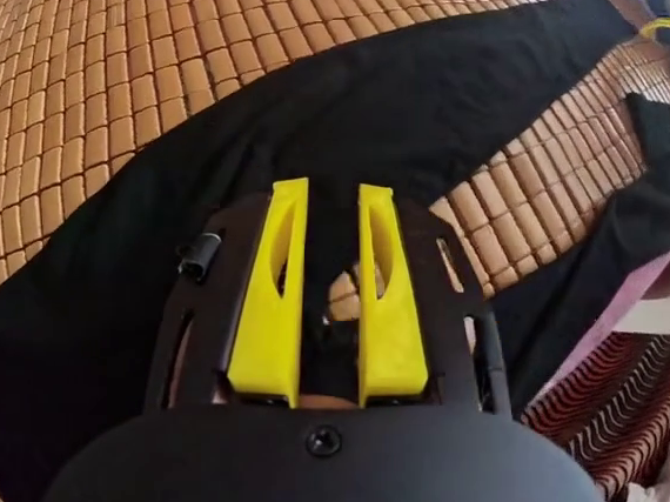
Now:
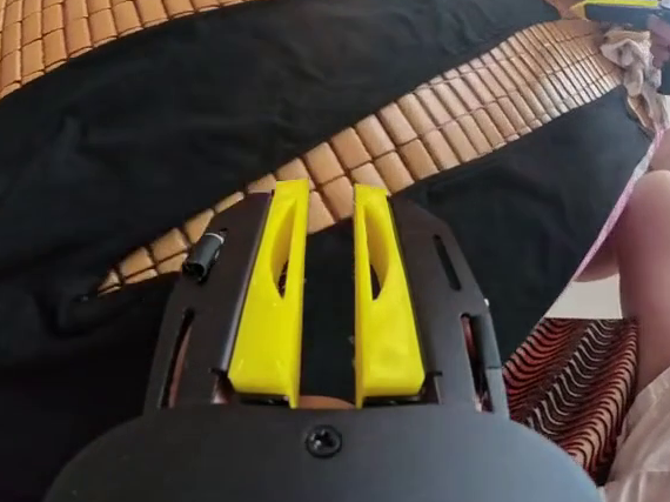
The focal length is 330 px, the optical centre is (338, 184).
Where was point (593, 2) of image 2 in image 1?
[665, 25]
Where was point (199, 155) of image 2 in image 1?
[344, 155]
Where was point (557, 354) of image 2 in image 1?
[622, 364]
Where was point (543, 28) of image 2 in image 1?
[623, 51]
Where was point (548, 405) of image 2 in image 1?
[613, 409]
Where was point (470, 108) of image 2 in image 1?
[566, 127]
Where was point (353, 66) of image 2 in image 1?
[469, 83]
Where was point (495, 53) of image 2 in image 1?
[586, 76]
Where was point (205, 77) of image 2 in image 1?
[343, 84]
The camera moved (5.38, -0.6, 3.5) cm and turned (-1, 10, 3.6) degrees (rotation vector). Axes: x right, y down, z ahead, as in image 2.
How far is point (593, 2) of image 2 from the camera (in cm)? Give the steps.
In image 1: (665, 25)
Lens distortion: too large to triangulate
Depth by eye ~ 50.4 cm
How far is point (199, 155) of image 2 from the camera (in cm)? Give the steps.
In image 1: (344, 155)
Lens distortion: too large to triangulate
Depth by eye ~ 21.2 cm
